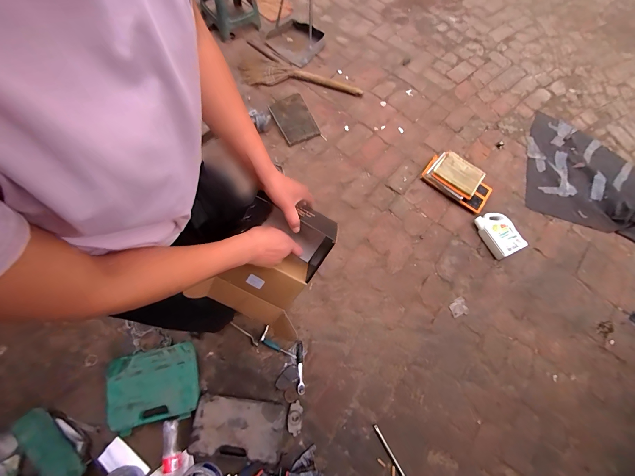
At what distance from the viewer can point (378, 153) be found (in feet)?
5.46

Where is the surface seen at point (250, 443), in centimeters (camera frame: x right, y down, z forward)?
(-24.1, 73.1, 102.8)

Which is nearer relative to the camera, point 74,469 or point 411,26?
point 74,469

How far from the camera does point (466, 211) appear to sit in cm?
154.8

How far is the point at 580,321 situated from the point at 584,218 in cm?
59.5

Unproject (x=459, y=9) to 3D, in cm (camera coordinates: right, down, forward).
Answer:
(106.0, -170.6, 215.6)

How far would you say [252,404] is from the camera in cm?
107.1

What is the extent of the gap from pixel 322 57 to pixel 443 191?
1187 mm

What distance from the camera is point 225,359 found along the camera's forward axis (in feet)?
3.90

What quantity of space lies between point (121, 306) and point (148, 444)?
1070 mm

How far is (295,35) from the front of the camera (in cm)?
188.7

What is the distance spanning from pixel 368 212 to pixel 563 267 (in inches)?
40.32

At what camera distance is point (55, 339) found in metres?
1.12

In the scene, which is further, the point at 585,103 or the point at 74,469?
the point at 585,103

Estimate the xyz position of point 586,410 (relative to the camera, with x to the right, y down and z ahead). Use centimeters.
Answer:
(112.2, 72.2, 120.4)

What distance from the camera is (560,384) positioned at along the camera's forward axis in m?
1.24

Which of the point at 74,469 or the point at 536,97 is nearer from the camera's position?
the point at 74,469

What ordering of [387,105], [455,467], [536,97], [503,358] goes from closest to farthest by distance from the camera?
1. [455,467]
2. [503,358]
3. [387,105]
4. [536,97]

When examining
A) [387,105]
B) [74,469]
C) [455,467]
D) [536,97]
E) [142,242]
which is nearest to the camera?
[142,242]

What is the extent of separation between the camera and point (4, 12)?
13.6cm

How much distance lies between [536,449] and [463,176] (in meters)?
1.23

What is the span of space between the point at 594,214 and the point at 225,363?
2.04 meters

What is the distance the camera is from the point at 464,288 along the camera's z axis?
1389 mm
